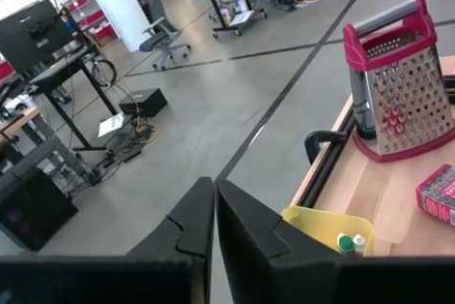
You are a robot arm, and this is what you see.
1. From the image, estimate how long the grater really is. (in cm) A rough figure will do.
24
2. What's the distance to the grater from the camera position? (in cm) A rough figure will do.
51
